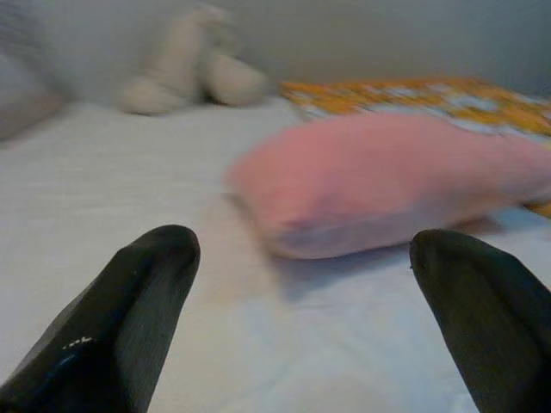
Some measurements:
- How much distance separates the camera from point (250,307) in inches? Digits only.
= 13.9
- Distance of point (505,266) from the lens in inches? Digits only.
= 2.8
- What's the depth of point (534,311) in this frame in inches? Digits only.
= 2.4
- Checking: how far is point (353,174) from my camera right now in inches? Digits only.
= 14.2
